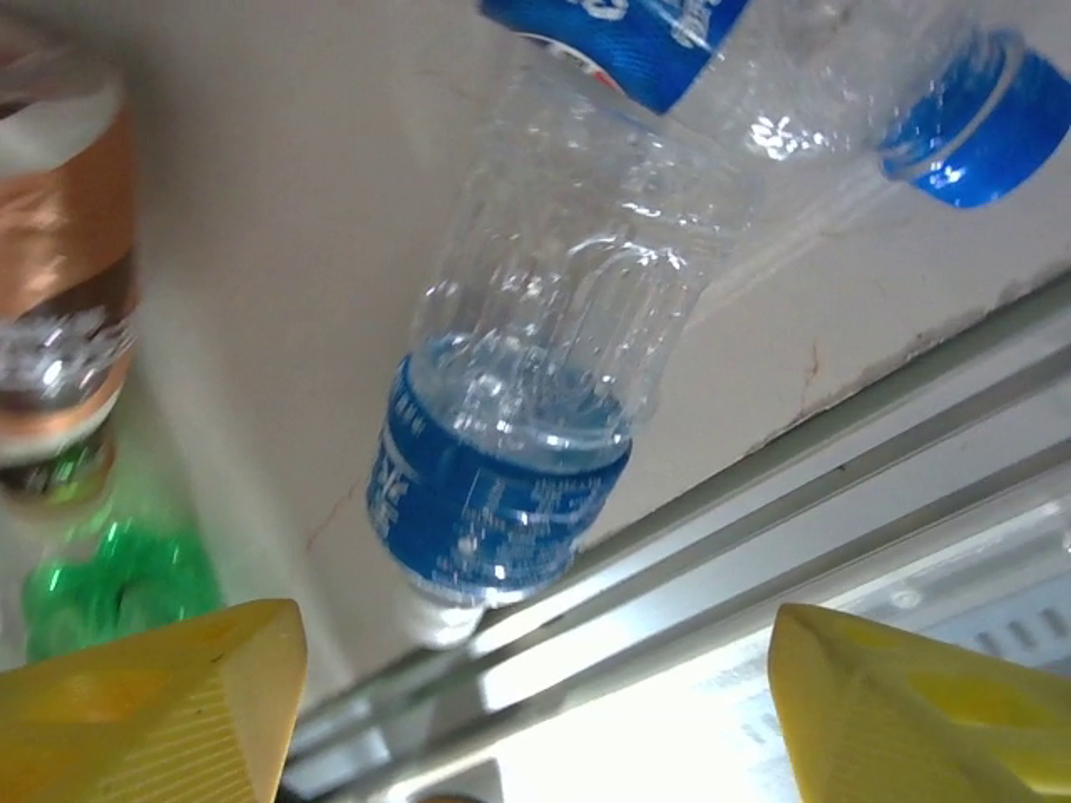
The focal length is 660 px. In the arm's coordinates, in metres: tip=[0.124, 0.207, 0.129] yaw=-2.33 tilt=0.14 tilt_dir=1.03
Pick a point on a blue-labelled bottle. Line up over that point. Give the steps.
Blue-labelled bottle: pixel (536, 452)
Where the gripper would land: (579, 413)
Offset right in the image: about -0.009 m
Offset up in the image: about -0.006 m
Image right, in the arm's axes = (cos(yaw), sin(yaw)) = (cos(-2.33), sin(-2.33)) = (-0.688, -0.725)
Image up, in the arm's axes = (-sin(yaw), cos(yaw)) = (0.725, -0.688)
Move = offset right * image right + offset up * image up = -0.009 * (-0.688, -0.725) + (-0.006) * (0.725, -0.688) = (0.002, 0.011) m
Target = tip + move = (0.124, 0.207) + (0.002, 0.011) = (0.126, 0.218) m
Length of the move = sqrt(0.002^2 + 0.011^2) = 0.011 m
Lined up to begin with (within 0.02 m)? 0.011 < 0.02, so yes
